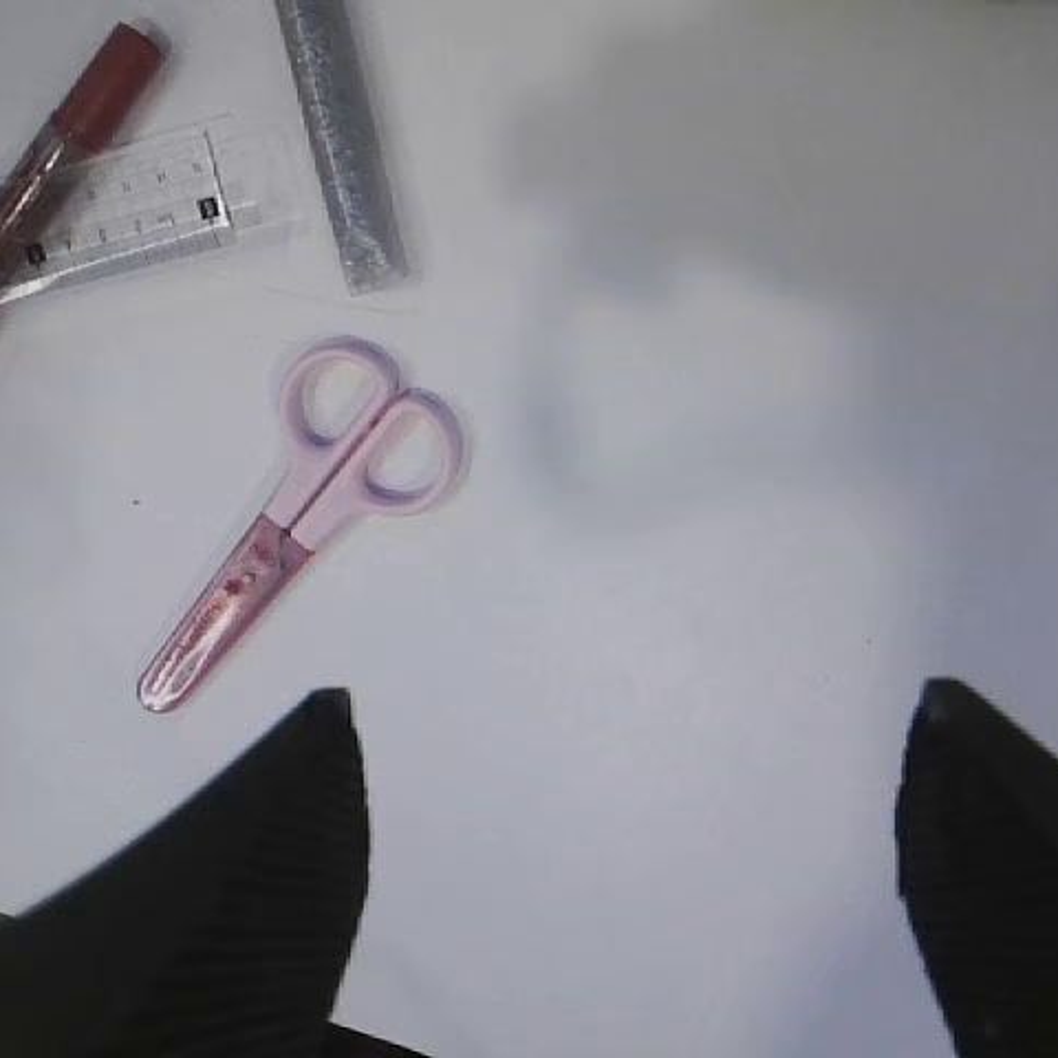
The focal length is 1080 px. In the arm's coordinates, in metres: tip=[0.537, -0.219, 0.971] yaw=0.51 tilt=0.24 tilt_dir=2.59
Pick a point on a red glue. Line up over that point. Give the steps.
Red glue: pixel (38, 179)
Going straight down, the gripper lands at: (691, 441)
Gap right in the picture ≈ -0.172 m
Gap up in the picture ≈ 0.069 m
Picture right, in the arm's axes = (cos(yaw), sin(yaw)) = (cos(0.51), sin(0.51)) = (0.873, 0.488)
Picture up, in the arm's axes = (-sin(yaw), cos(yaw)) = (-0.488, 0.873)
Move = gap right * picture right + gap up * picture up = -0.172 * (0.873, 0.488) + 0.069 * (-0.488, 0.873) = (-0.184, -0.024) m
Goal = tip + move = (0.537, -0.219) + (-0.184, -0.024) = (0.353, -0.243) m
Distance to move = sqrt((-0.184)^2 + (-0.024)^2) = 0.186 m
Lined up already (within 0.02 m)? 0.186 >= 0.02, so no
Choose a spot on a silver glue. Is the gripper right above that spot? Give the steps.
Silver glue: pixel (340, 144)
Going straight down, the gripper lands at: (691, 441)
Gap right in the picture ≈ -0.091 m
Gap up in the picture ≈ 0.077 m
Picture right, in the arm's axes = (cos(yaw), sin(yaw)) = (cos(0.51), sin(0.51)) = (0.873, 0.488)
Picture up, in the arm's axes = (-sin(yaw), cos(yaw)) = (-0.488, 0.873)
Move = gap right * picture right + gap up * picture up = -0.091 * (0.873, 0.488) + 0.077 * (-0.488, 0.873) = (-0.117, 0.023) m
Goal = tip + move = (0.537, -0.219) + (-0.117, 0.023) = (0.420, -0.196) m
Distance to move = sqrt((-0.117)^2 + 0.023^2) = 0.119 m
Lined up (within 0.02 m)? 0.119 >= 0.02, so no
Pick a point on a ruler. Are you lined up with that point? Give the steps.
Ruler: pixel (82, 221)
Going straight down, the gripper lands at: (691, 441)
Gap right in the picture ≈ -0.161 m
Gap up in the picture ≈ 0.058 m
Picture right, in the arm's axes = (cos(yaw), sin(yaw)) = (cos(0.51), sin(0.51)) = (0.873, 0.488)
Picture up, in the arm's axes = (-sin(yaw), cos(yaw)) = (-0.488, 0.873)
Move = gap right * picture right + gap up * picture up = -0.161 * (0.873, 0.488) + 0.058 * (-0.488, 0.873) = (-0.169, -0.028) m
Goal = tip + move = (0.537, -0.219) + (-0.169, -0.028) = (0.368, -0.247) m
Distance to move = sqrt((-0.169)^2 + (-0.028)^2) = 0.171 m
Lined up (within 0.02 m)? 0.171 >= 0.02, so no
